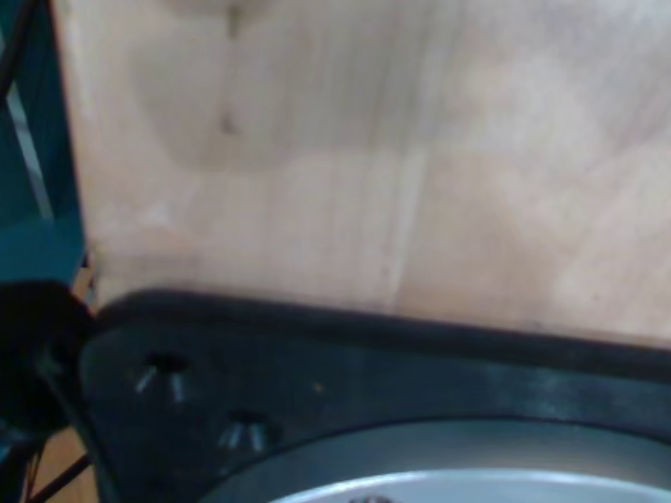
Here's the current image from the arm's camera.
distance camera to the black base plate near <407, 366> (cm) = 12.8
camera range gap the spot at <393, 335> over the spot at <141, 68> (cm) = 2.5
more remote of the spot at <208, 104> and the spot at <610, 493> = spot at <610, 493>
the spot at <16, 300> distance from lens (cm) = 14.0
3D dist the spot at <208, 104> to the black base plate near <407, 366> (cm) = 4.6
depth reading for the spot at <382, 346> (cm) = 12.6
